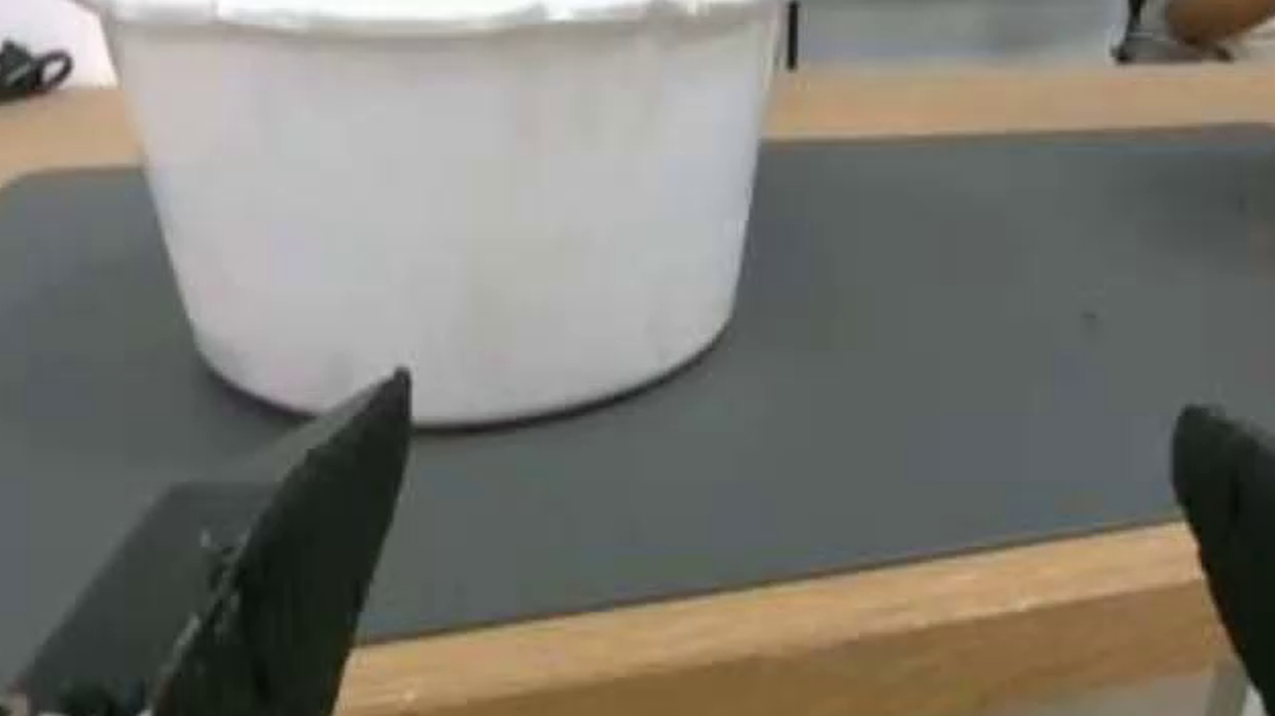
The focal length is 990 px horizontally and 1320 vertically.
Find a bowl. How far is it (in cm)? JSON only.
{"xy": [437, 180], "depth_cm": 26.6}
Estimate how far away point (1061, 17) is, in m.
3.30
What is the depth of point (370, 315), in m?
0.28
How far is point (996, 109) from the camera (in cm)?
73.0
